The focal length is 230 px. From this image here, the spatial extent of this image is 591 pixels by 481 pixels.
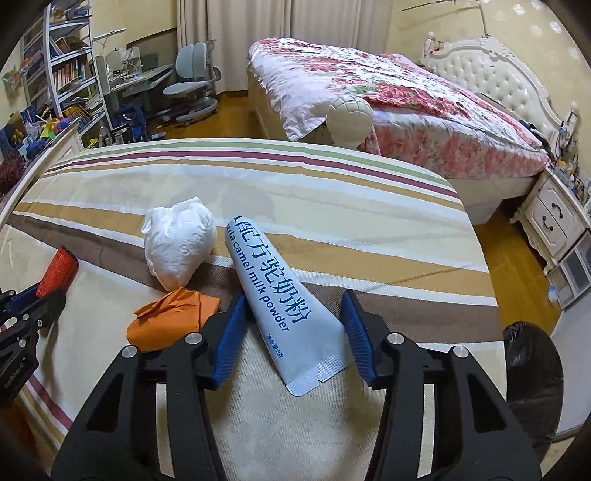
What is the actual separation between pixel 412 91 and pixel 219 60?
2.335 meters

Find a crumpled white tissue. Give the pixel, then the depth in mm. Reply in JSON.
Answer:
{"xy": [177, 248], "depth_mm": 108}

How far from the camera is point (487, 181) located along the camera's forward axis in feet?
2.309

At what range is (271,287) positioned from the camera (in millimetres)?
107

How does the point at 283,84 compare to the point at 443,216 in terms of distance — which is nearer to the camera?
the point at 443,216

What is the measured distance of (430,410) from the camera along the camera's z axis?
3.25 inches

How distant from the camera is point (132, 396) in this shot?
4.2cm

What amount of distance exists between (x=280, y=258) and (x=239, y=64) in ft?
9.047

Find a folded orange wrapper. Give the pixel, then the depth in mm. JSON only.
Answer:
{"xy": [170, 318], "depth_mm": 97}

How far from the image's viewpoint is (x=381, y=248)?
0.153m

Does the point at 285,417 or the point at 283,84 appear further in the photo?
the point at 283,84

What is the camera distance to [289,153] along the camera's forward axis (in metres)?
0.227

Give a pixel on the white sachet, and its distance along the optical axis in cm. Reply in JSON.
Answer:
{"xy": [284, 296], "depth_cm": 10.6}

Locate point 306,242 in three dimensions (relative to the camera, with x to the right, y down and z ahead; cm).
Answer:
(0.7, 0.3, 15.2)

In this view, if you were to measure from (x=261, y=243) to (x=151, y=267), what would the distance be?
0.220ft

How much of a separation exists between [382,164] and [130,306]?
26.2 centimetres

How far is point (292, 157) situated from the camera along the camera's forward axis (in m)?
0.222

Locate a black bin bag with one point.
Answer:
(532,374)

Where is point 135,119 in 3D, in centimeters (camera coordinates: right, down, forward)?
(-127.8, -94.3, 128.1)

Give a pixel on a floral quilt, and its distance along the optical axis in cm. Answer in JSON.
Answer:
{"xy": [369, 93], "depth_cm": 44.1}

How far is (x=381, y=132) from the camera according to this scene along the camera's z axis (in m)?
0.437

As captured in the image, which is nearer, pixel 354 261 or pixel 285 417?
pixel 285 417
